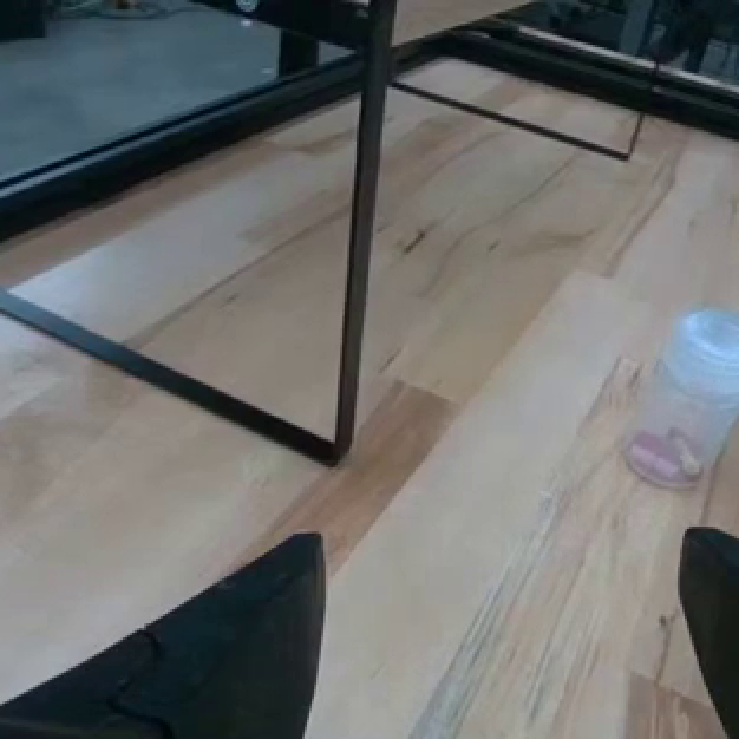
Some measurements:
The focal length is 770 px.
width of the small translucent bottle @ column 716, row 345 (inches) = 1.3
the small translucent bottle @ column 716, row 345 z distance from camera (inches) = 10.3
longest side of the small translucent bottle @ column 716, row 345 (inches) = 2.7
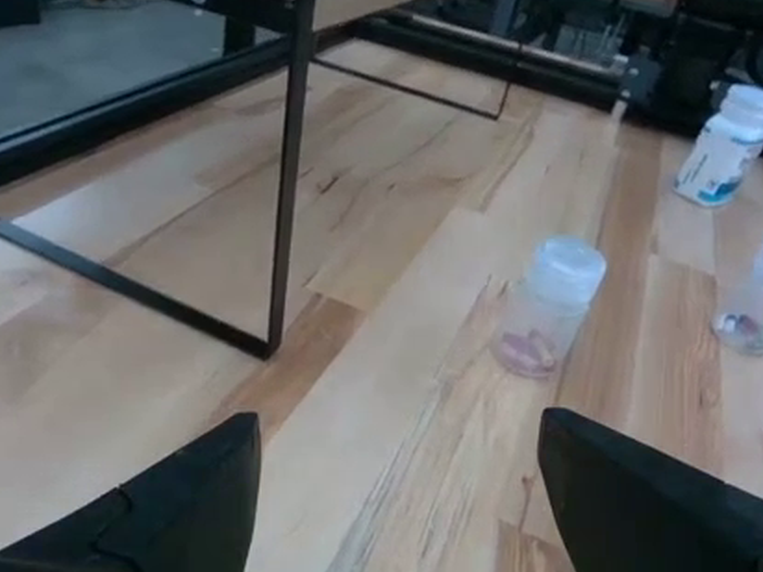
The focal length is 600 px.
the small translucent bottle @ column 550, row 297 z distance from camera (inches) = 10.4
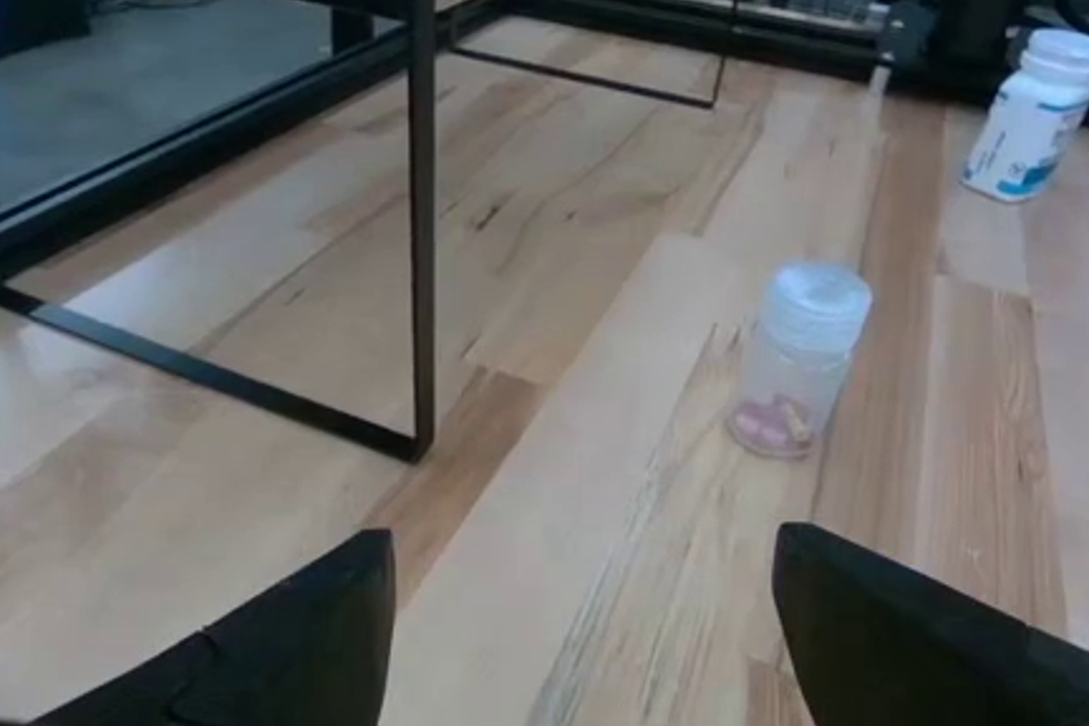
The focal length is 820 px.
the small translucent bottle @ column 818, row 296 z distance from camera (inches) = 10.2
